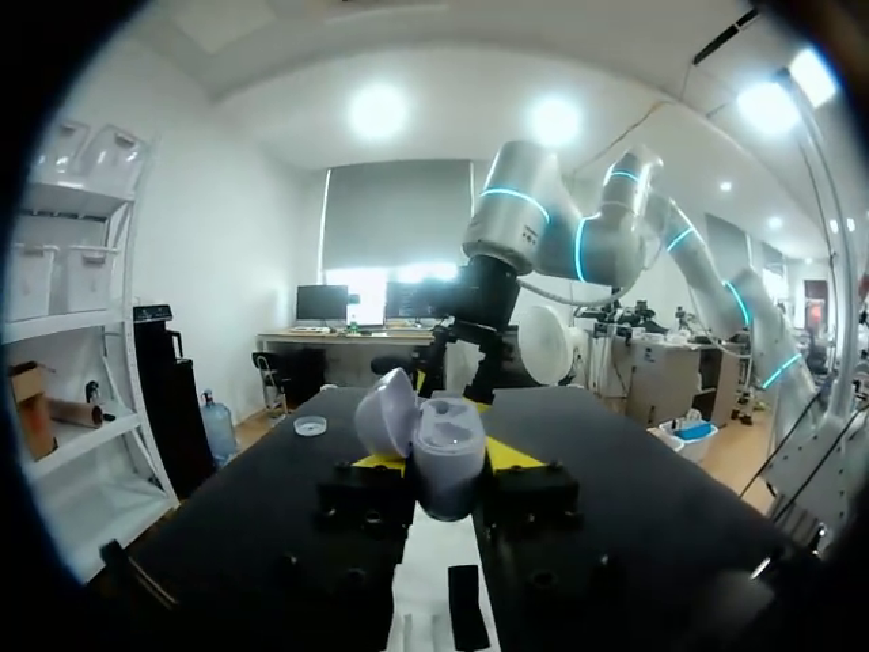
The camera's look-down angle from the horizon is 4°.
